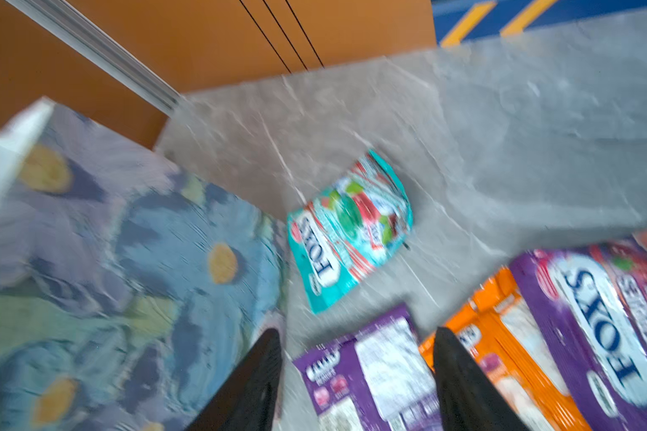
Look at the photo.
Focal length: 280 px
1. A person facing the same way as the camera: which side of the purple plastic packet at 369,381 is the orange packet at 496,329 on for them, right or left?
right
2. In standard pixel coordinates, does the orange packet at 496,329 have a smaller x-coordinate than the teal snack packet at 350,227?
no
